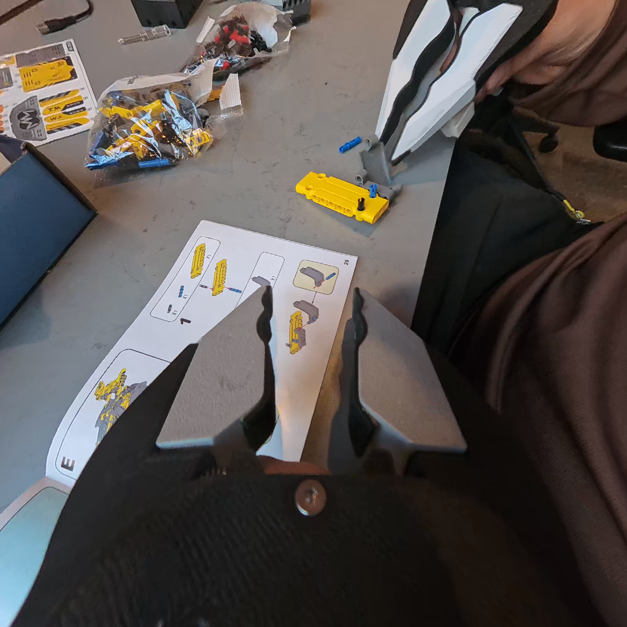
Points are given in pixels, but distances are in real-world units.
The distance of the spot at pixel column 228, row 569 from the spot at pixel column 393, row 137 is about 11.0 inches.
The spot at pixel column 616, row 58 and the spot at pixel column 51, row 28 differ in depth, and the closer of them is the spot at pixel column 616, row 58.
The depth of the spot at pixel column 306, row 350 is 6.5 inches.
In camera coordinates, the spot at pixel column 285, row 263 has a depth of 7.6 inches.
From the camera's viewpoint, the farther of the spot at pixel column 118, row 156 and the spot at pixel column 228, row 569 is the spot at pixel column 118, row 156.
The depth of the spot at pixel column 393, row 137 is 8.9 inches.
